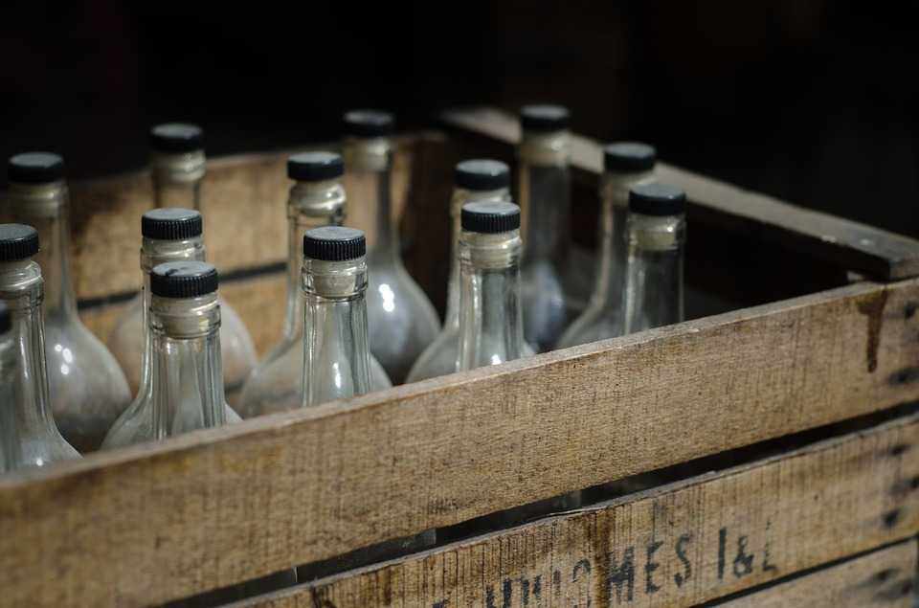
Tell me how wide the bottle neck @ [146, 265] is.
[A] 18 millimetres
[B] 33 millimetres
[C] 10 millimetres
B

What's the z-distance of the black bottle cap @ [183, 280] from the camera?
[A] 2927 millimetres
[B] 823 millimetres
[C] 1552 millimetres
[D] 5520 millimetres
B

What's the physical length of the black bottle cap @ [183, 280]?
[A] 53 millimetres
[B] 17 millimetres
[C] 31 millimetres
C

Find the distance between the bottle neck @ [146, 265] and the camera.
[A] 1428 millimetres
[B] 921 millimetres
B

